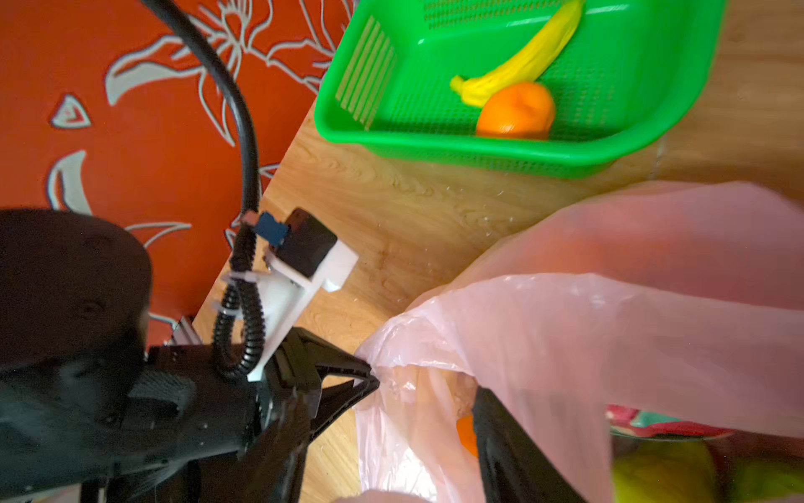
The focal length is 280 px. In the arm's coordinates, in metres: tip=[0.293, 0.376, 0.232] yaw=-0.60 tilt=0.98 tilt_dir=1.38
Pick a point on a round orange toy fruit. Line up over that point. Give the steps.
Round orange toy fruit: at (517, 114)
Spot straight below the gripper: (505, 381)
Gap right in the image ≈ 0.056 m
Gap up in the image ≈ 0.212 m
Image right, in the arm's axes = (cos(yaw), sin(yaw)) = (cos(-0.60), sin(-0.60)) = (0.825, -0.565)
Image up, in the arm's axes = (-sin(yaw), cos(yaw)) = (0.565, 0.825)
Move = gap right × image right + gap up × image up = 0.056 × (0.825, -0.565) + 0.212 × (0.565, 0.825) = (0.166, 0.143) m
Goal = tip + move = (0.293, 0.376) + (0.166, 0.143) = (0.459, 0.519) m
Length of the move = √(0.166² + 0.143²) = 0.219 m
Lined up already (within 0.02 m)? 0.219 ≥ 0.02, so no
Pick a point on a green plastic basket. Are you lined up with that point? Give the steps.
Green plastic basket: at (629, 72)
Spot straight below the gripper: (505, 381)
Gap right in the image ≈ 0.163 m
Gap up in the image ≈ 0.268 m
Image right, in the arm's axes = (cos(yaw), sin(yaw)) = (cos(-0.60), sin(-0.60)) = (0.825, -0.565)
Image up, in the arm's axes = (-sin(yaw), cos(yaw)) = (0.565, 0.825)
Move = gap right × image right + gap up × image up = 0.163 × (0.825, -0.565) + 0.268 × (0.565, 0.825) = (0.286, 0.129) m
Goal = tip + move = (0.293, 0.376) + (0.286, 0.129) = (0.579, 0.505) m
Length of the move = √(0.286² + 0.129²) = 0.314 m
Lined up (within 0.02 m)? 0.314 ≥ 0.02, so no
